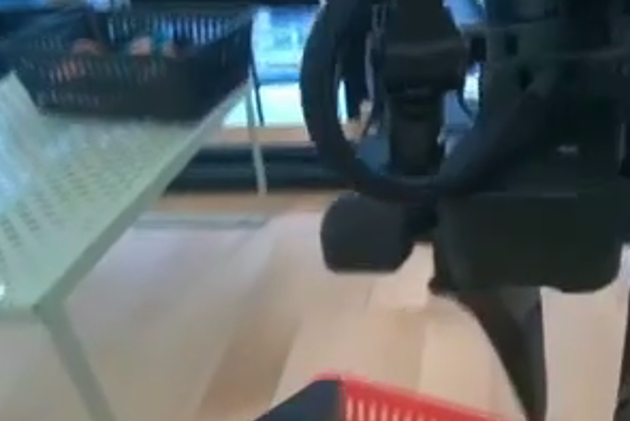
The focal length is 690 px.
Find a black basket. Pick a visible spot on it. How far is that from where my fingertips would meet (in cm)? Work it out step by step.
Where the fingertips would meet: at (476, 414), depth ≈ 11.0 cm
Black basket: at (86, 80), depth ≈ 48.5 cm
Ahead = object depth − fingertip depth = 48.5 − 11.0 = 37.5 cm
Right of the fingertips ≈ -24.0 cm
Down from the fingertips ≈ -16.9 cm
Straight-line distance = √(ahead² + right² + down²) = √(37.5² + (-24.0)² + (-16.9)²) = 47.6 cm
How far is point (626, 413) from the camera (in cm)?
10.0
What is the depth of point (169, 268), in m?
0.590
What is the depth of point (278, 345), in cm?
49.9
